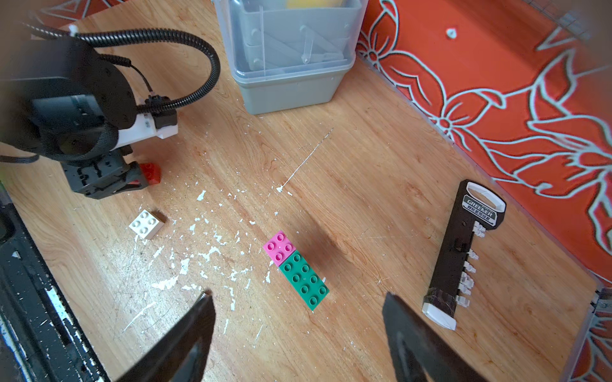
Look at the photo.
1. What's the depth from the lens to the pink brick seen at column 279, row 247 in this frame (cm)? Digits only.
28
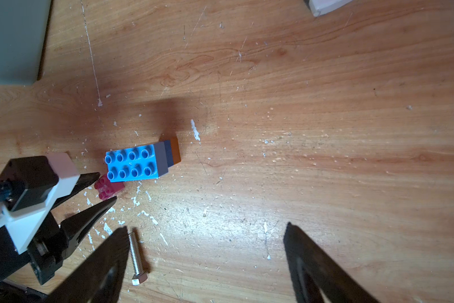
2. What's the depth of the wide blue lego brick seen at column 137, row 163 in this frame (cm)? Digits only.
20
